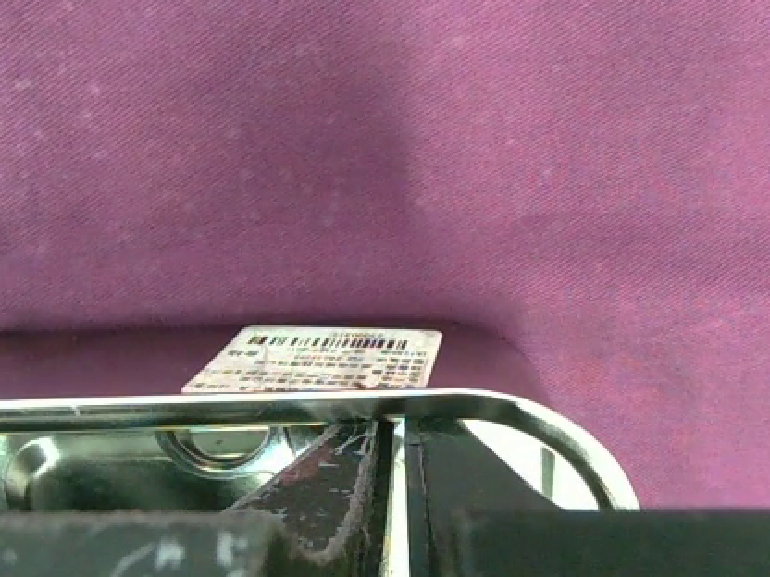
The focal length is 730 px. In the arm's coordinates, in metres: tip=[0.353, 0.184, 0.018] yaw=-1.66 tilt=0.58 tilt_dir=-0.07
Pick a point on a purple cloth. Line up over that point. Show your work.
Purple cloth: at (643, 110)
Where the gripper would land: (405, 388)
Gap right in the image ~ 0.042 m
Gap up in the image ~ 0.056 m
Image right, in the arm's axes = (cos(yaw), sin(yaw)) = (cos(-1.66), sin(-1.66)) = (-0.089, -0.996)
Image up, in the arm's axes = (-sin(yaw), cos(yaw)) = (0.996, -0.089)
Move = gap right * image right + gap up * image up = 0.042 * (-0.089, -0.996) + 0.056 * (0.996, -0.089) = (0.052, -0.047) m
Goal = tip + move = (0.353, 0.184) + (0.052, -0.047) = (0.405, 0.137) m
Length of the move = sqrt(0.052**2 + (-0.047)**2) = 0.070 m
Lined up before the move (within 0.02 m)? 0.070 >= 0.02, so no
